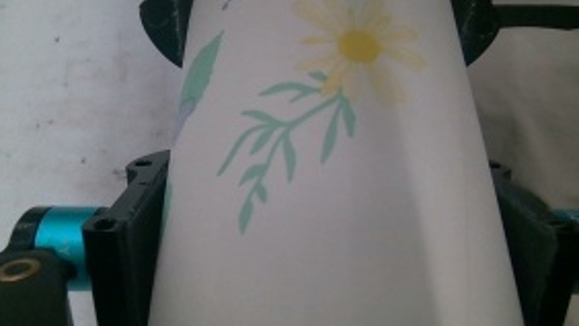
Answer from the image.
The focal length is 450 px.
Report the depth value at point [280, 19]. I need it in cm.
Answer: 7.2
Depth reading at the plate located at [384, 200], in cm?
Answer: Not visible.
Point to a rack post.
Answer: Rack post not visible.
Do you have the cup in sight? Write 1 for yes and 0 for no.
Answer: 1
